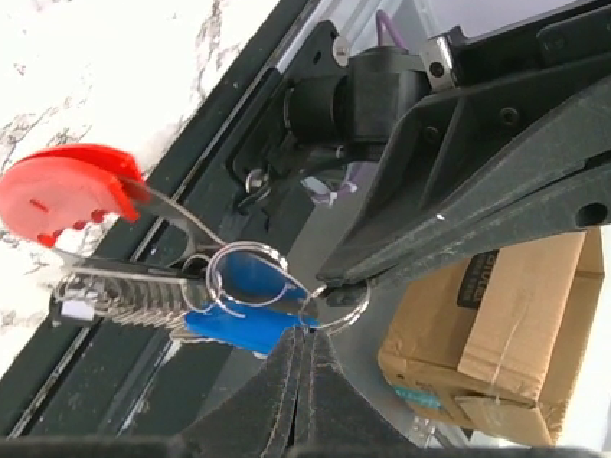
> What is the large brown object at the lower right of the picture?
It is a cardboard box.
> Compared with the surface at (457, 123), is the surface at (275, 94) farther from the camera? Return JSON.
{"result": true}
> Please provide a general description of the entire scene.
A black mechanical arm extends from the right, with thin metal loops at its tip beside a bright blue item and a red plastic piece. Dark rails run diagonally beside a white, marble-patterned surface on the left. An open cardboard box rests on the grey floor at the lower right.
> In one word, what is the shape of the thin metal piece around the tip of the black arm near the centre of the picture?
Circular
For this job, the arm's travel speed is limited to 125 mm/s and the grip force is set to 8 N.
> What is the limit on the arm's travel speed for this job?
The arm's travel speed is limited to 125 mm/s.
> Please tell me the depth of the point located at (242, 298) as seen from the camera. In m, please. Return JSON.
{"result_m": 0.169}
> I want the one farther from the camera, the surface at (237, 362) or the surface at (607, 113). Return JSON.
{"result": "surface at (237, 362)"}
